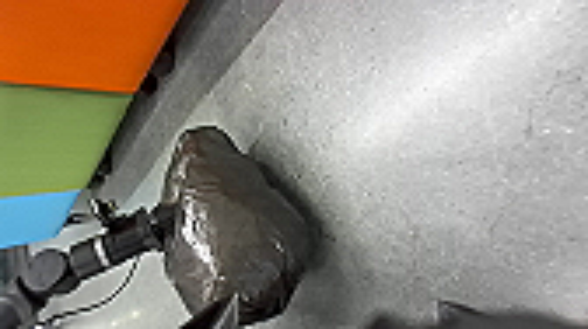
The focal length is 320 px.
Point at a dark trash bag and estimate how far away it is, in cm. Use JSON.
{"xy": [236, 246], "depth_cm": 44.7}
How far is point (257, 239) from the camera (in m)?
0.453
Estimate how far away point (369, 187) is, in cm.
49.0
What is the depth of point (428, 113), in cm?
42.7
